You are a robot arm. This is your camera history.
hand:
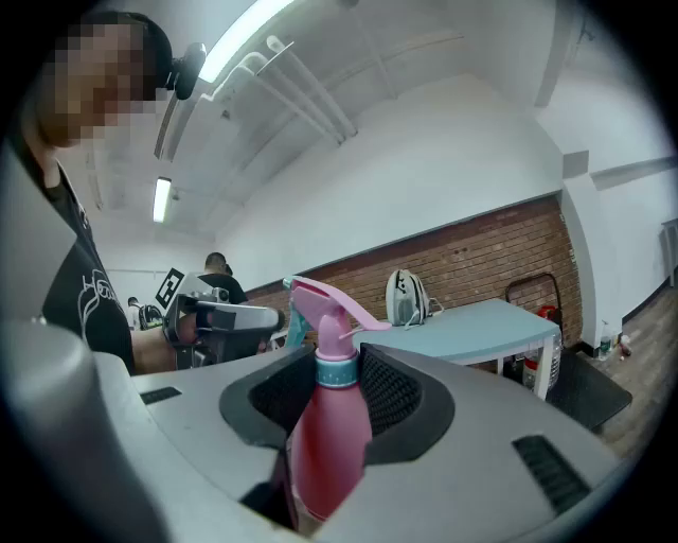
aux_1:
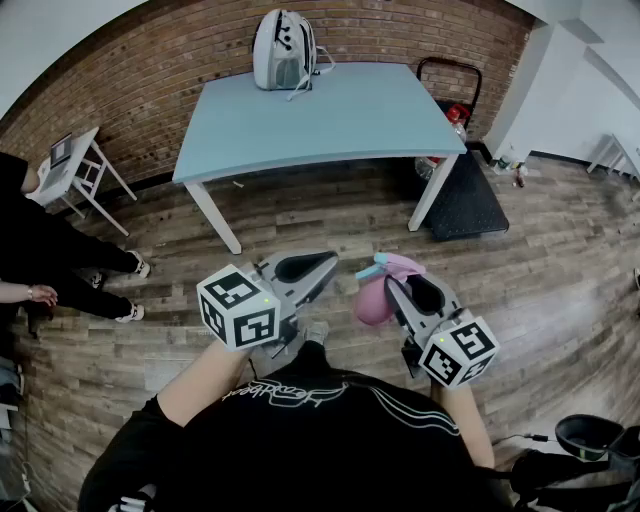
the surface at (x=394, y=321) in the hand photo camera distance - 1.10 m.
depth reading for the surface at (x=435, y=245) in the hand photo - 1.25 m.
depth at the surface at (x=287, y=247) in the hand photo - 1.99 m.
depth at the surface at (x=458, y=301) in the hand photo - 1.13 m.
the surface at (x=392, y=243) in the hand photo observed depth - 1.40 m.
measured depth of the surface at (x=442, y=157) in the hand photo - 1.09 m.
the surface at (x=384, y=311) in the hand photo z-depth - 1.47 m.
